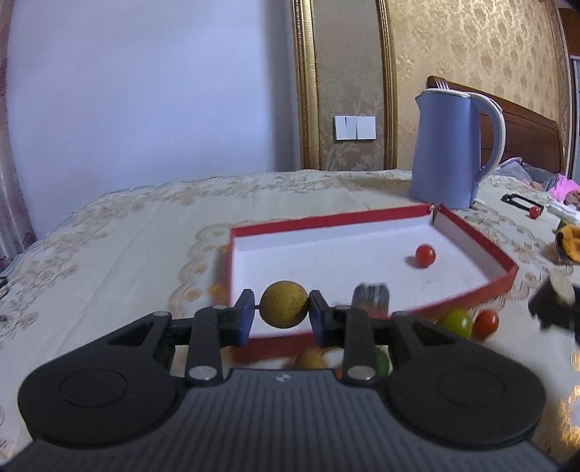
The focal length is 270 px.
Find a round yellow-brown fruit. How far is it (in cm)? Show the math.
Location: (285, 300)
Endpoints: (283, 280), (283, 328)
Span in pixels = 328 - 280 = 48 px
Physical span: about 2.6 cm
Distance = focal length * physical span / span in pixels = 270 * 2.6 / 48 = 14.6 cm
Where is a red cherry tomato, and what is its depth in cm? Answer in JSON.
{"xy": [426, 253], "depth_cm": 29.5}
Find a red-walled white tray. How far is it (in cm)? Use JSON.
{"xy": [329, 254], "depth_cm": 34.1}
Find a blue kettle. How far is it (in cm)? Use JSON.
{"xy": [448, 174], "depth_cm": 44.5}
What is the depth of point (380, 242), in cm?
35.9
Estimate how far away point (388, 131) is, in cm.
98.9
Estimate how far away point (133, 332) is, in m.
0.08
